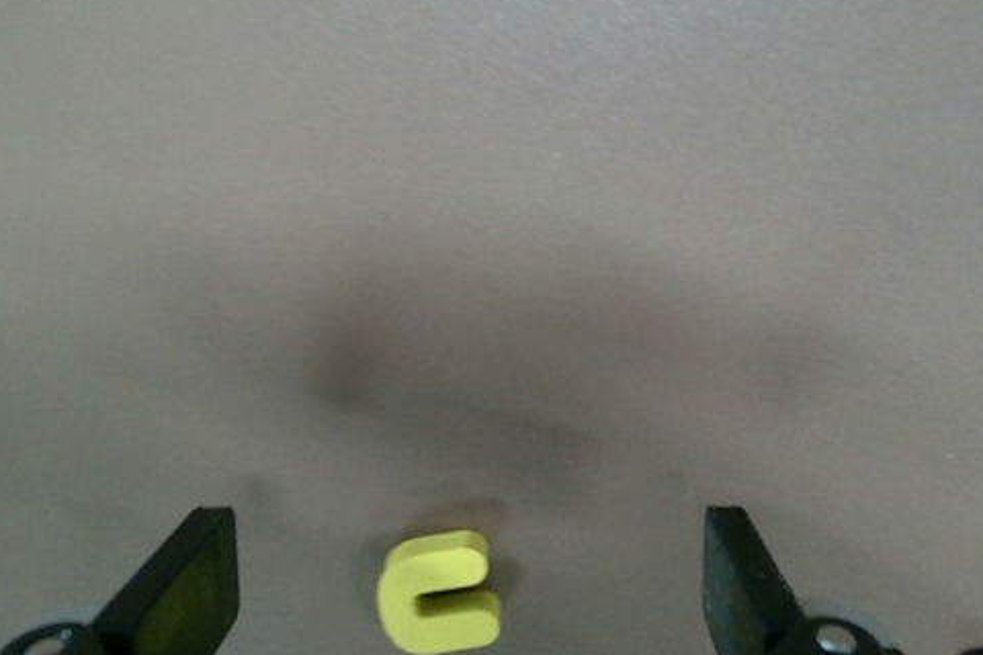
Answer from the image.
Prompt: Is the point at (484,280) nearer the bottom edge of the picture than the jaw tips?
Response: No.

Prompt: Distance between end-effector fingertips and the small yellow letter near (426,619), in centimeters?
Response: The fingertips are 2.4 cm from the small yellow letter near (426,619).

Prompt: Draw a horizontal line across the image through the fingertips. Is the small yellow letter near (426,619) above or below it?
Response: In the image, the small yellow letter near (426,619) is below the fingertips.

